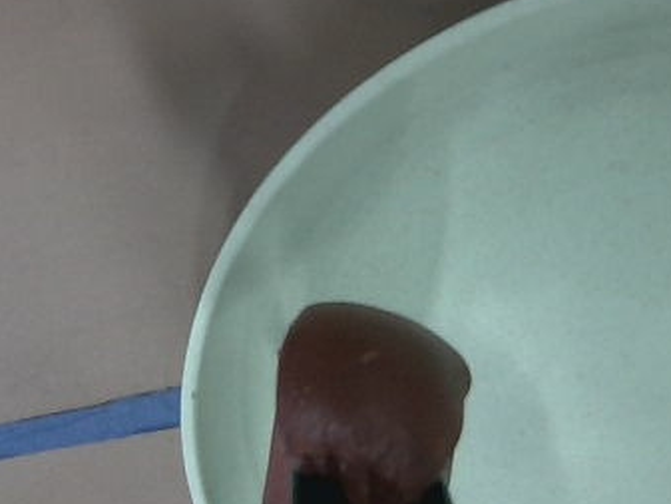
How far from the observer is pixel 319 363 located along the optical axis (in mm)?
146

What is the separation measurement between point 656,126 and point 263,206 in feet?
0.249

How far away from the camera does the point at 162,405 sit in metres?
0.220

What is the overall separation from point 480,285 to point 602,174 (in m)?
0.034

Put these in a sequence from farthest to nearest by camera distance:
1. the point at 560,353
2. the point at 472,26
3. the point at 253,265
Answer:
the point at 560,353
the point at 253,265
the point at 472,26

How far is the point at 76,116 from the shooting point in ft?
0.614

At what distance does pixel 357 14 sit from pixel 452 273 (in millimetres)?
57

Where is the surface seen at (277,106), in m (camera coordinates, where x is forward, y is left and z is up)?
(0.182, 0.012, 0.029)

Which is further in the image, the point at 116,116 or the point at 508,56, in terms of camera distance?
the point at 116,116

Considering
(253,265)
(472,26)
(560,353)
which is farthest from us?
(560,353)

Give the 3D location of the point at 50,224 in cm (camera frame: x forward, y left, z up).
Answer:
(20.0, 6.2, 0.6)

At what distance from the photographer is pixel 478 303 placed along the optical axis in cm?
19.7

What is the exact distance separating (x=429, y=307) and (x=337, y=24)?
6.3 cm

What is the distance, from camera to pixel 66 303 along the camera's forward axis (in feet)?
0.686

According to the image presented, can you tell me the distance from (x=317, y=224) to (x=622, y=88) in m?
0.063

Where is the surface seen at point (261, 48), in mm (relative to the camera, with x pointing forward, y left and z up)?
(177, 14, 40)

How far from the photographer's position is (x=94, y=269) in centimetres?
20.4

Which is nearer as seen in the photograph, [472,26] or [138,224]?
[472,26]

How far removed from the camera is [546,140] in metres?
0.178

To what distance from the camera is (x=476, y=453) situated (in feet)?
0.704

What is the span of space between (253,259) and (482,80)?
0.054 metres

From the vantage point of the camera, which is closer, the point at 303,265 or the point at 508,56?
the point at 508,56

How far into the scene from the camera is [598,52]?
0.537 feet
